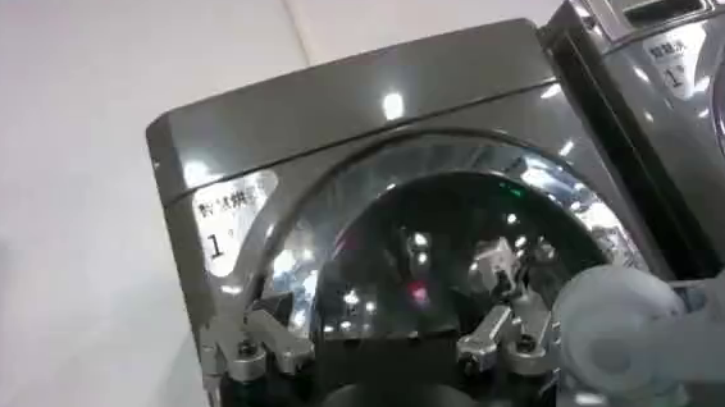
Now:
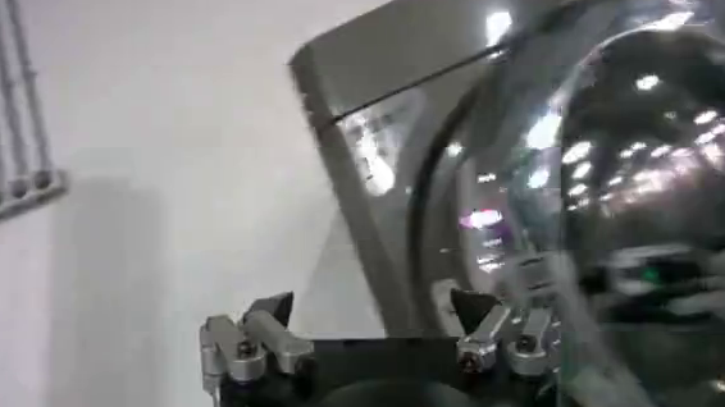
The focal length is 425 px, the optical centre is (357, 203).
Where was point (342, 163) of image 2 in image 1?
[189, 237]
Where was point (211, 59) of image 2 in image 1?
[95, 107]
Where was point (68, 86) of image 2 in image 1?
out of view
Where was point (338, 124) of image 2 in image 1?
[190, 197]
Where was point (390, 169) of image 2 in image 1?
[235, 250]
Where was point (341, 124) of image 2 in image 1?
[192, 197]
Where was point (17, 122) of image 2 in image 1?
out of view
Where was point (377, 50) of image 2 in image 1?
[237, 128]
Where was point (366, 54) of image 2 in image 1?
[226, 130]
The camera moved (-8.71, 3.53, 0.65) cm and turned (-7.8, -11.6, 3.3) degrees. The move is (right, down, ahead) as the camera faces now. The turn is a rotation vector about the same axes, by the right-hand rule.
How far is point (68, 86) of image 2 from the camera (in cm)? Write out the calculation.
Same point in image 1: out of view, so can't triangulate
Depth by eye ≈ 159.0 cm
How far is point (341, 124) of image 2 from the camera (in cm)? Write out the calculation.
Same point in image 1: (192, 197)
Lens distortion: small
Corrected for the turn = (192, 197) rotated by (7.8, 11.6, -3.3) degrees = (282, 147)
Parallax in x = 282 - 341 = -59 px
Pixels from centre = 282 - 357 = -75 px
Depth = (focal length × move right - pixels from centre × move ahead) / parallax = (425 × (-8.71) - (-75) × 0.65) / (-59) = (-3701.75 - (-48.75)) / (-59) = -3653 / (-59) = 61.9 cm
